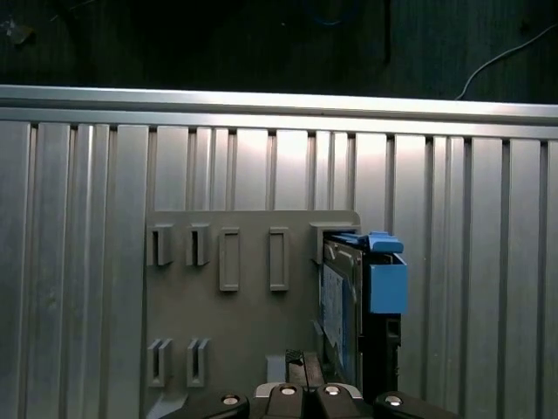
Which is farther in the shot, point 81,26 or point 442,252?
point 81,26

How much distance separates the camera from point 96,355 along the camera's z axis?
0.337 m

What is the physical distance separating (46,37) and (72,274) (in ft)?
4.114

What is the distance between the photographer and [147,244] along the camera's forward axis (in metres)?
0.312

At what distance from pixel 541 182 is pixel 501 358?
0.606 ft

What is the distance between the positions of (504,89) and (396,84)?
0.393 meters

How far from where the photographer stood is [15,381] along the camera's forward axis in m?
0.335

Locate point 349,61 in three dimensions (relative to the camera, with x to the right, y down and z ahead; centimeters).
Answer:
(24.5, -53.5, 120.7)

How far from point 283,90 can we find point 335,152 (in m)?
0.931

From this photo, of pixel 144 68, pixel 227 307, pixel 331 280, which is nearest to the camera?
pixel 331 280

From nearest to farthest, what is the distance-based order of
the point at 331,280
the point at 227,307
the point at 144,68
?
the point at 331,280 → the point at 227,307 → the point at 144,68

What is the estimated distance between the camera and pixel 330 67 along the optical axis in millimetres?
1205

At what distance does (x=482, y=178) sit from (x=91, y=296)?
409 millimetres

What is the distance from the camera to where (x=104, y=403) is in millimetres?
337

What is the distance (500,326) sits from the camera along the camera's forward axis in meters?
0.346

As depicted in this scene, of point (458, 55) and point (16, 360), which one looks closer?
point (16, 360)

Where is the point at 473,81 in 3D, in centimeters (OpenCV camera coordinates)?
(69.3, -47.1, 121.7)

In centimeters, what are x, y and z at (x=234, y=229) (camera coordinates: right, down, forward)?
(-4.3, 1.4, 32.7)

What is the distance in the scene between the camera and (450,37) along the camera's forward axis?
4.002ft

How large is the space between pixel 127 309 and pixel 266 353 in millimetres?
143

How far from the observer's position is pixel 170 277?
335 millimetres

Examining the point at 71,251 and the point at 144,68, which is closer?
the point at 71,251

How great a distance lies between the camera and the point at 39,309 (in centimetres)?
33.7
